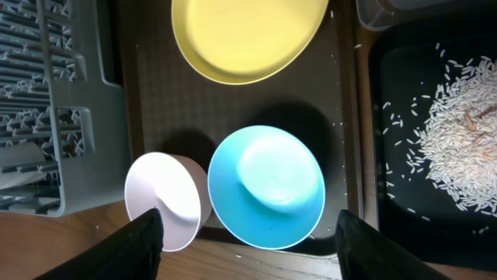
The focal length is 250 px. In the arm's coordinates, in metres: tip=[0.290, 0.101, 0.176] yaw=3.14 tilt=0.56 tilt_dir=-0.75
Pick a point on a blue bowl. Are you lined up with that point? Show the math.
Blue bowl: at (267, 187)
Spot straight below the gripper: (317, 167)
Gap right in the picture ≈ -0.057 m
Gap up in the picture ≈ -0.029 m
Picture right, in the arm's axes = (cos(yaw), sin(yaw)) = (cos(3.14), sin(3.14)) = (-1.000, 0.002)
Picture up, in the arm's axes = (-sin(yaw), cos(yaw)) = (-0.002, -1.000)
Move = gap right · picture right + gap up · picture up = -0.057 · (-1.000, 0.002) + (-0.029) · (-0.002, -1.000) = (0.057, 0.029) m
Target = tip + move = (0.290, 0.101) + (0.057, 0.029) = (0.347, 0.130) m
Distance to move = √(0.057² + 0.029²) = 0.064 m
Lined up (within 0.02 m)? 0.064 ≥ 0.02, so no
